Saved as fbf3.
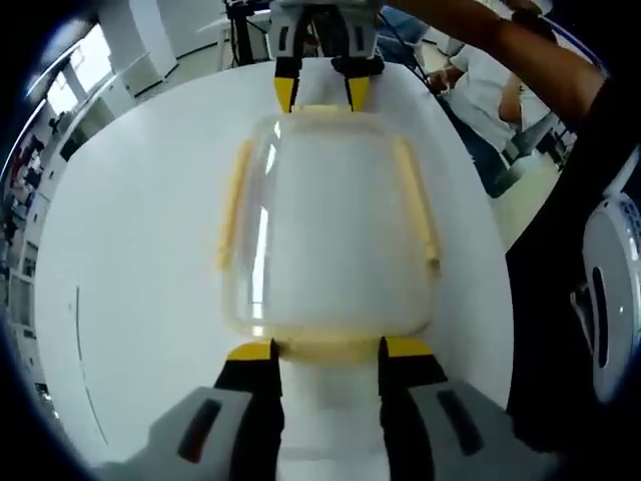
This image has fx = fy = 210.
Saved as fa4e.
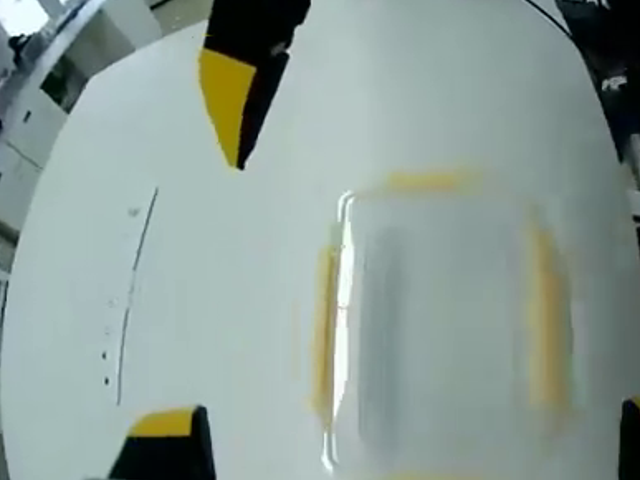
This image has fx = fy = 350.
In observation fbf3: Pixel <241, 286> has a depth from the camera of 6in.
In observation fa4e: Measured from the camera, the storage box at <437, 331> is 10in away.
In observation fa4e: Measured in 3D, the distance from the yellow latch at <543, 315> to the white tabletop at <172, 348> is 14in.
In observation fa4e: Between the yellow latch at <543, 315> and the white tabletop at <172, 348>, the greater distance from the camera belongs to the white tabletop.
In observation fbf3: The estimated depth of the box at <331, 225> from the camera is 7in.
